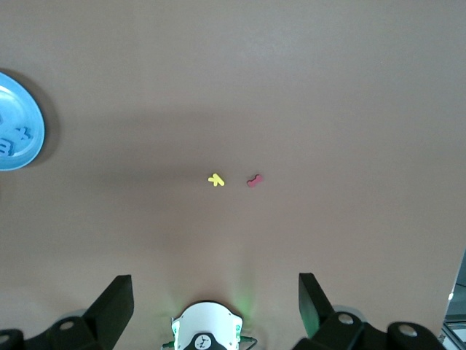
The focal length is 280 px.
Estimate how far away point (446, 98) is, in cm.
58.3
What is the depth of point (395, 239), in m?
0.701
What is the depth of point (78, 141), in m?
0.583
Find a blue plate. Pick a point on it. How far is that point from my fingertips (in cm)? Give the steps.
Where the fingertips would meet: at (216, 278), depth ≈ 16.4 cm
Blue plate: at (22, 120), depth ≈ 55.7 cm
Ahead = object depth - fingertip depth = 55.7 - 16.4 = 39.3 cm
Right of the fingertips ≈ -41.3 cm
Down from the fingertips ≈ -17.0 cm
Straight-line distance = sqrt(ahead^2 + right^2 + down^2) = sqrt(39.3^2 + (-41.3)^2 + (-17.0)^2) = 59.5 cm
